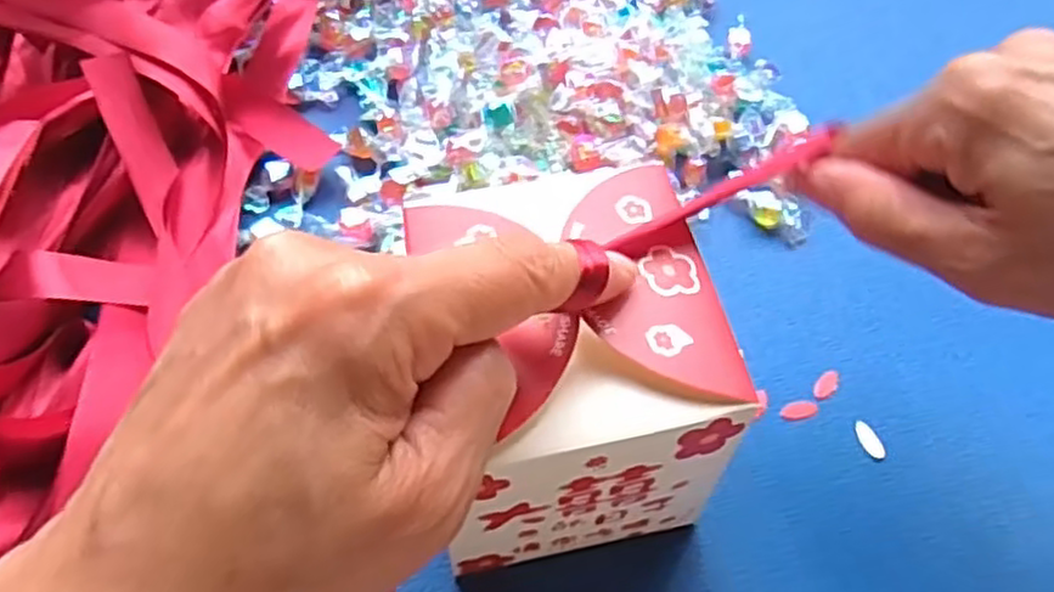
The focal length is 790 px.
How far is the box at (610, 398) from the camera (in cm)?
22.9
